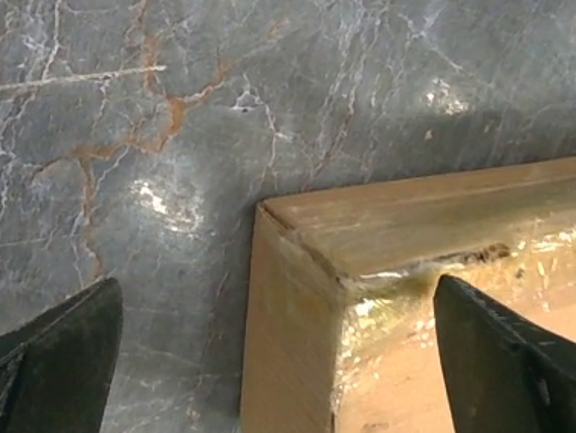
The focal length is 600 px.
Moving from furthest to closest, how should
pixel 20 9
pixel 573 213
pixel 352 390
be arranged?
1. pixel 573 213
2. pixel 352 390
3. pixel 20 9

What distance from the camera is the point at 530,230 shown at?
17.0cm

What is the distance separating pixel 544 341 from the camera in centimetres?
10.1

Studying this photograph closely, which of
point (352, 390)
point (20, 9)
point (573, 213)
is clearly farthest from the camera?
point (573, 213)

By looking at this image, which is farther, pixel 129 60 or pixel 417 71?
pixel 417 71

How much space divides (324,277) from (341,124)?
0.178 feet

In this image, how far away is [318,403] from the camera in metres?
0.160

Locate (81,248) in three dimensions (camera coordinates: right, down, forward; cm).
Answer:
(-5.6, 0.9, 16.1)

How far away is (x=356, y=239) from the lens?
160 mm

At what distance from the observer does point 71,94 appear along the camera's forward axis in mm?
143

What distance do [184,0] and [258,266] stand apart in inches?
3.09

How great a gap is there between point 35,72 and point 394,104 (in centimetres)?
10.4

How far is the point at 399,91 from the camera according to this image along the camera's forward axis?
0.611ft

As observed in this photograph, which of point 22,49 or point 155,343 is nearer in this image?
point 22,49

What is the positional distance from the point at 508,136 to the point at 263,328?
11.2 cm

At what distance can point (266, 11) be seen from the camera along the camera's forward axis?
0.156 meters

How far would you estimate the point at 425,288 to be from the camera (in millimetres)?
154

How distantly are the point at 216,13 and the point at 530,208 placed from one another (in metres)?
0.109

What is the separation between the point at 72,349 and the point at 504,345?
8.0 centimetres

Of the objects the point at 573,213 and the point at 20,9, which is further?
the point at 573,213

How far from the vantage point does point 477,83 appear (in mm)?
199

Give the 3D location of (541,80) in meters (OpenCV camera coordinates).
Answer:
(0.090, -0.048, 0.212)

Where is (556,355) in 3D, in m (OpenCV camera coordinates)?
(0.043, 0.022, 0.095)
